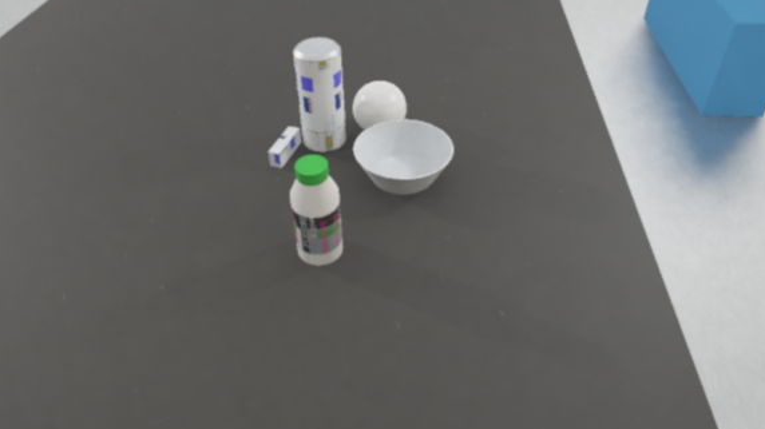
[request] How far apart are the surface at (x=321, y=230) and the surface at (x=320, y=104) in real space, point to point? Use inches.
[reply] 7 in.
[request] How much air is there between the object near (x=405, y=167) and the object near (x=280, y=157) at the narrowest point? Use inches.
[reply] 3 in.
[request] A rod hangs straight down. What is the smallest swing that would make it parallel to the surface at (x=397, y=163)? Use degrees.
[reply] 90 deg.
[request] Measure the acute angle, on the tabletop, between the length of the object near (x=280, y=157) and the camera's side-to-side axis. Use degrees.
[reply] 71 deg.
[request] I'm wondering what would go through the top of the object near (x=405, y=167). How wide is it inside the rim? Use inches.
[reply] 4 in.
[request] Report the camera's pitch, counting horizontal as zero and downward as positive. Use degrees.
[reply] 43 deg.
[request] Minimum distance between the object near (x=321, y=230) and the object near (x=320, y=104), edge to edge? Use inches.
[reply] 5 in.
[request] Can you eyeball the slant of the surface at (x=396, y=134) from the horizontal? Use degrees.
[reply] 63 deg.
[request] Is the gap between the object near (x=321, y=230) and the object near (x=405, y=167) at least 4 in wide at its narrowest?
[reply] No.
